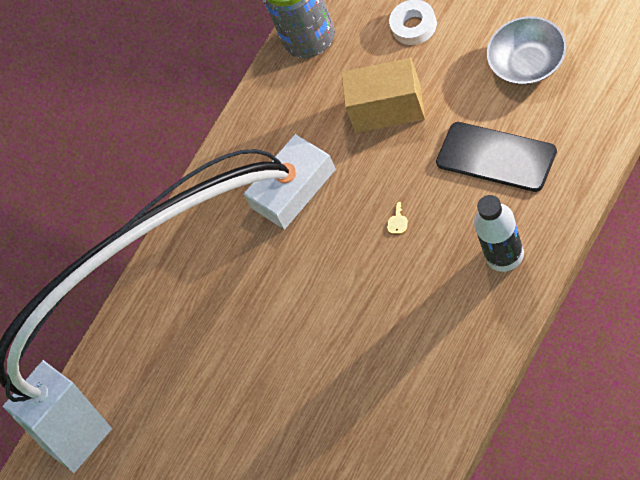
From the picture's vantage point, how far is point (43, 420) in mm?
2356

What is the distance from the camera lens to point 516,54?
2.622 meters

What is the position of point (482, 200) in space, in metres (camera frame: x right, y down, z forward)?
(0.205, -0.050, 2.375)

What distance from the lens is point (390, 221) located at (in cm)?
254.4

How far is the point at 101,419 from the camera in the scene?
246.3 cm

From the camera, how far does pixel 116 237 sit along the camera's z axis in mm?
2330

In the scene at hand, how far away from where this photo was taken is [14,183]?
12.709 ft

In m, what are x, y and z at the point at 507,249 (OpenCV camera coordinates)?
(0.241, 0.012, 2.424)

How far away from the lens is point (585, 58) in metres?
2.598

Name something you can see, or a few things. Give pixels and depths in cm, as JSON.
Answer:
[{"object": "bottle", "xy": [498, 234], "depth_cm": 238.9}]

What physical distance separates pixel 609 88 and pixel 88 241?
4.882 ft

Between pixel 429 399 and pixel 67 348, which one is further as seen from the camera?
pixel 67 348

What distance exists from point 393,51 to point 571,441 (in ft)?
3.170

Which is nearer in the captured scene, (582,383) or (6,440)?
(582,383)

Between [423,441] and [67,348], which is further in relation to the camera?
[67,348]

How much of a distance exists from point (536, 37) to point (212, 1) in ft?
4.826

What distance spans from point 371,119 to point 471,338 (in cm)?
35.7

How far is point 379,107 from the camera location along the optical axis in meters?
2.574
